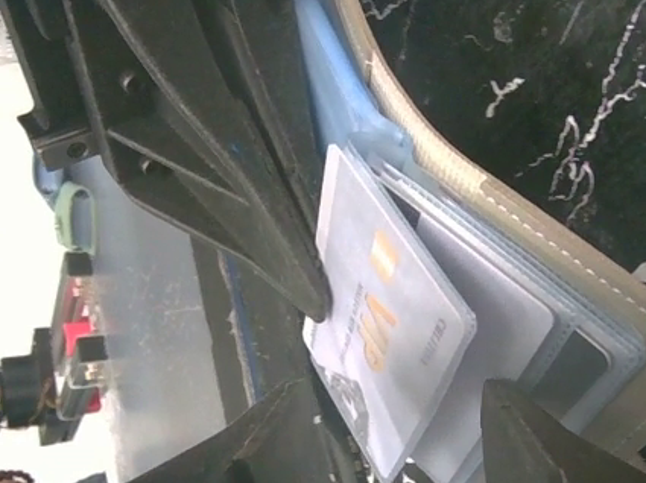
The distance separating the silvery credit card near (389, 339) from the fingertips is 1.4 centimeters.
